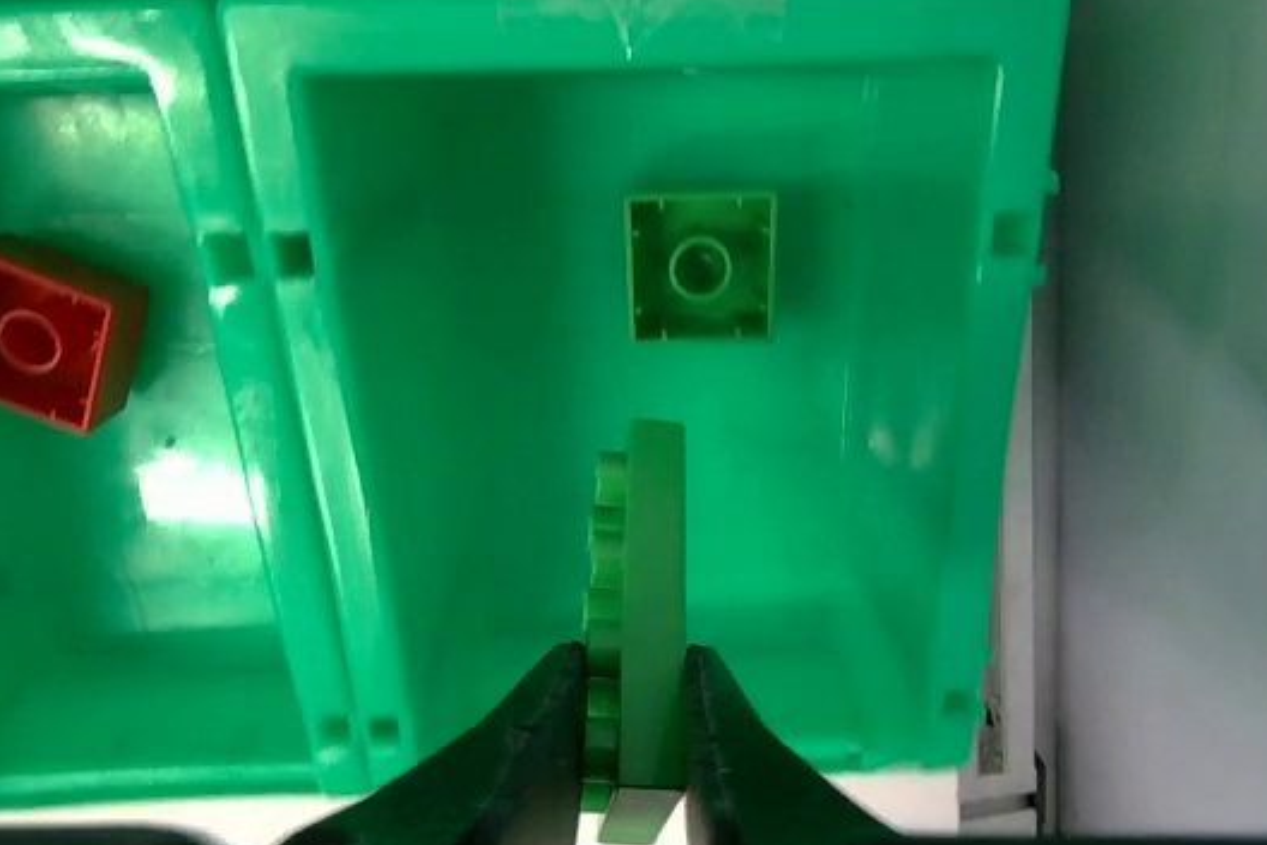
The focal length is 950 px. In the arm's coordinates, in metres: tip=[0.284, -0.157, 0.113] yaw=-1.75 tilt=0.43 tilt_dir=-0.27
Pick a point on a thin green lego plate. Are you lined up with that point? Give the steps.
Thin green lego plate: at (649, 565)
Going straight down, the gripper lands at: (633, 666)
Error right in the image ≈ 0.002 m
Error up in the image ≈ 0.016 m
Image right, in the arm's axes = (cos(yaw), sin(yaw)) = (cos(-1.75), sin(-1.75)) = (-0.178, -0.984)
Image up, in the arm's axes = (-sin(yaw), cos(yaw)) = (0.984, -0.178)
Move = error right * image right + error up * image up = 0.002 * (-0.178, -0.984) + 0.016 * (0.984, -0.178) = (0.015, -0.005) m
Target = tip + move = (0.284, -0.157) + (0.015, -0.005) = (0.299, -0.162) m
Length of the move = sqrt(0.015^2 + (-0.005)^2) = 0.016 m
Lined up (within 0.02 m)? 0.016 < 0.02, so yes
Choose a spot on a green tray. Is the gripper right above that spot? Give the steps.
Green tray: at (267, 435)
Going straight down, the gripper lands at: (633, 666)
Error right in the image ≈ -0.061 m
Error up in the image ≈ 0.032 m
Image right, in the arm's axes = (cos(yaw), sin(yaw)) = (cos(-1.75), sin(-1.75)) = (-0.178, -0.984)
Image up, in the arm's axes = (-sin(yaw), cos(yaw)) = (0.984, -0.178)
Move = error right * image right + error up * image up = -0.061 * (-0.178, -0.984) + 0.032 * (0.984, -0.178) = (0.042, 0.054) m
Target = tip + move = (0.284, -0.157) + (0.042, 0.054) = (0.326, -0.103) m
Length of the move = sqrt(0.042^2 + 0.054^2) = 0.068 m
Lined up (within 0.02 m)? 0.068 >= 0.02, so no
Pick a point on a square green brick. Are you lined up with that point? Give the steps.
Square green brick: at (699, 262)
Going straight down, the gripper lands at: (633, 666)
Error right in the image ≈ 0.014 m
Error up in the image ≈ 0.049 m
Image right, in the arm's axes = (cos(yaw), sin(yaw)) = (cos(-1.75), sin(-1.75)) = (-0.178, -0.984)
Image up, in the arm's axes = (-sin(yaw), cos(yaw)) = (0.984, -0.178)
Move = error right * image right + error up * image up = 0.014 * (-0.178, -0.984) + 0.049 * (0.984, -0.178) = (0.046, -0.022) m
Target = tip + move = (0.284, -0.157) + (0.046, -0.022) = (0.330, -0.179) m
Length of the move = sqrt(0.046^2 + (-0.022)^2) = 0.051 m
Lined up (within 0.02 m)? 0.051 >= 0.02, so no
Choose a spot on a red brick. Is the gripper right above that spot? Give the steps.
Red brick: at (37, 332)
Going straight down, the gripper lands at: (633, 666)
Error right in the image ≈ -0.130 m
Error up in the image ≈ 0.036 m
Image right, in the arm's axes = (cos(yaw), sin(yaw)) = (cos(-1.75), sin(-1.75)) = (-0.178, -0.984)
Image up, in the arm's axes = (-sin(yaw), cos(yaw)) = (0.984, -0.178)
Move = error right * image right + error up * image up = -0.130 * (-0.178, -0.984) + 0.036 * (0.984, -0.178) = (0.059, 0.122) m
Target = tip + move = (0.284, -0.157) + (0.059, 0.122) = (0.343, -0.035) m
Length of the move = sqrt(0.059^2 + 0.122^2) = 0.136 m
Lined up (within 0.02 m)? 0.136 >= 0.02, so no
